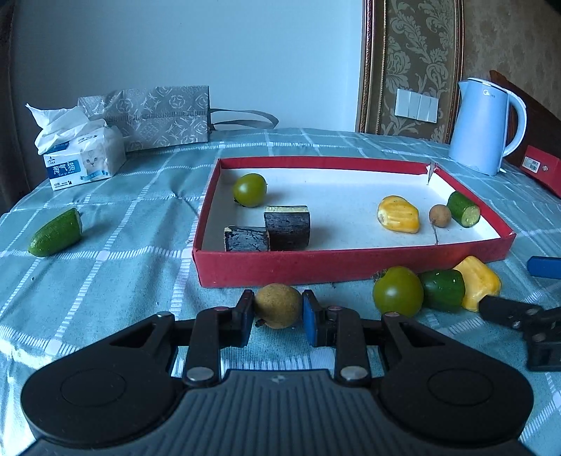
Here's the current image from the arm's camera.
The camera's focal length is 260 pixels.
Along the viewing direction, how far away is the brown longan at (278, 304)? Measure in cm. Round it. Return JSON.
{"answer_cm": 13}

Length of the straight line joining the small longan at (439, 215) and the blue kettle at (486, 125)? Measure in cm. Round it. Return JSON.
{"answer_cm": 45}

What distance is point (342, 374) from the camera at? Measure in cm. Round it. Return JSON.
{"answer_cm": 6}

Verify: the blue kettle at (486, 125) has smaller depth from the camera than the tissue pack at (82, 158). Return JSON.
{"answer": false}

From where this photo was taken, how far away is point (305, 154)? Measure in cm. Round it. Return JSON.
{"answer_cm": 45}

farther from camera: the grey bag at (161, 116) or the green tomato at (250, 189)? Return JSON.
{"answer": "grey bag"}

